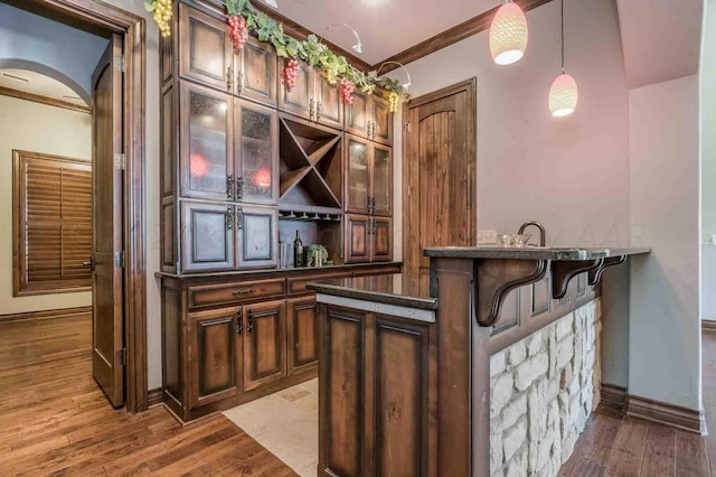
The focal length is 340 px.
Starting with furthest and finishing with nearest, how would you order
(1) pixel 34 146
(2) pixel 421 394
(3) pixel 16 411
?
(1) pixel 34 146
(3) pixel 16 411
(2) pixel 421 394

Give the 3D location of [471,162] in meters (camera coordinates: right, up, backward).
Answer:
(1.11, 0.74, -3.30)

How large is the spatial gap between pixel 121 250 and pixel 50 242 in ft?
12.6

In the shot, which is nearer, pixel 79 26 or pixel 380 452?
pixel 380 452

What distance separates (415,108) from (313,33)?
1316 millimetres

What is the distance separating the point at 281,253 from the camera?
9.93ft

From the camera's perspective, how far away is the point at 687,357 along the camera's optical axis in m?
2.18

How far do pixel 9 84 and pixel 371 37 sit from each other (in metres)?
4.85

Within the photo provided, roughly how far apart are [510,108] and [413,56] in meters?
1.34

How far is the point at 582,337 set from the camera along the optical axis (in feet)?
6.98

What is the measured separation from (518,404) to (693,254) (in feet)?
5.83

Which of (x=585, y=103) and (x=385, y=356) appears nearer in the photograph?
(x=385, y=356)

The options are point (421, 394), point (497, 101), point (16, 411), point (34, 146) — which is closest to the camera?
point (421, 394)

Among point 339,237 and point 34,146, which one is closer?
point 339,237

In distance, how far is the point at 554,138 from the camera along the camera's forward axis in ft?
9.18

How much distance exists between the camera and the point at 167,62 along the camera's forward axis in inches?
93.0

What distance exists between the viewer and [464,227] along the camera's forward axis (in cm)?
337

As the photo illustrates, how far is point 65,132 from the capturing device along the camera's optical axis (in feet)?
16.7

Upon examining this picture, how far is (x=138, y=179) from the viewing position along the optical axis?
239cm

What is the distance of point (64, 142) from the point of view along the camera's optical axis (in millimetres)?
5094

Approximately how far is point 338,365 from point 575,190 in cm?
236

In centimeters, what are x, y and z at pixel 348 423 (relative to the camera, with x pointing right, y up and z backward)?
(-4, -79, -145)

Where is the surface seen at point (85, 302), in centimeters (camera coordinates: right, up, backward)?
(-424, -100, -527)
